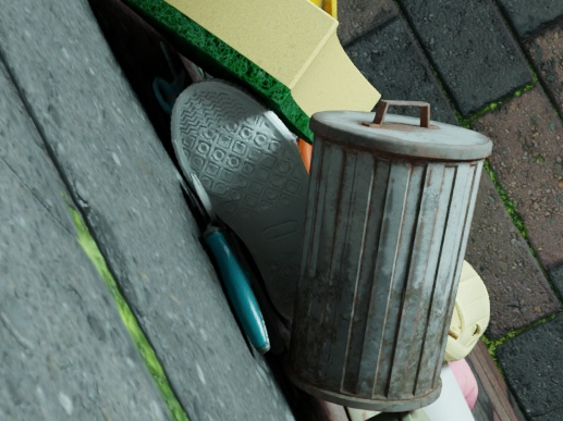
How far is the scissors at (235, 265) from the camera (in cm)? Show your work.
Edges: (192, 175), (267, 354)
Physical span across the view ≈ 14.2 cm
Span in the image = √((267 − 192)² + (354 − 175)²) = 194 px
Focal length ≈ 1000 px
Distance from the camera = focal length × physical span ÷ span in the image = 1000 × 14.2 ÷ 194 = 73.2 cm
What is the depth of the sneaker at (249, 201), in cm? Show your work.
Edges: (194, 83), (287, 321)
Physical span across the view ≈ 20.9 cm
Span in the image = √((287 − 194)² + (321 − 83)²) = 256 px
Distance from the camera = focal length × physical span ÷ span in the image = 1000 × 20.9 ÷ 256 = 81.6 cm
